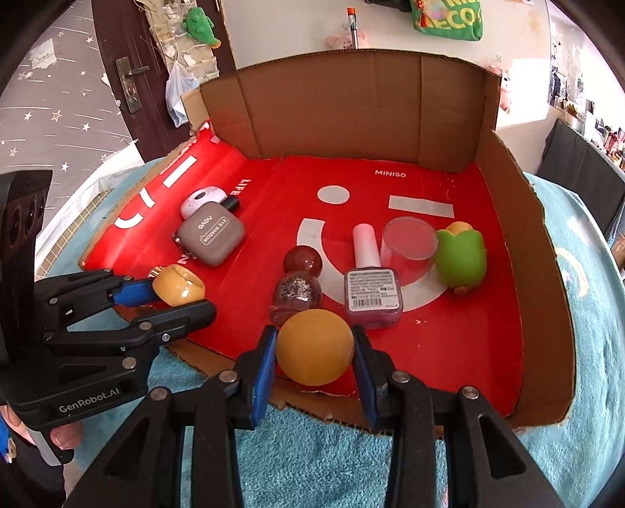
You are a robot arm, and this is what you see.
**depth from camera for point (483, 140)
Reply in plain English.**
The image puts point (483, 140) at a depth of 17.2cm.

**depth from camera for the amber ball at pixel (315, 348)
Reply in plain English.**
The image puts the amber ball at pixel (315, 348) at a depth of 10.3cm.

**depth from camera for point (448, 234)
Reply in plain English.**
The image puts point (448, 234) at a depth of 13.8cm.

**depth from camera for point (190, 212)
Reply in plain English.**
The image puts point (190, 212) at a depth of 21.9cm.

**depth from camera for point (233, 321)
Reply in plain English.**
The image puts point (233, 321) at a depth of 16.2cm.

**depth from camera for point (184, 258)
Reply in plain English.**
The image puts point (184, 258) at a depth of 21.1cm.

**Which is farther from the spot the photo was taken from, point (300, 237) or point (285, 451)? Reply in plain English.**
Looking at point (300, 237) and point (285, 451), the one further back is point (300, 237).

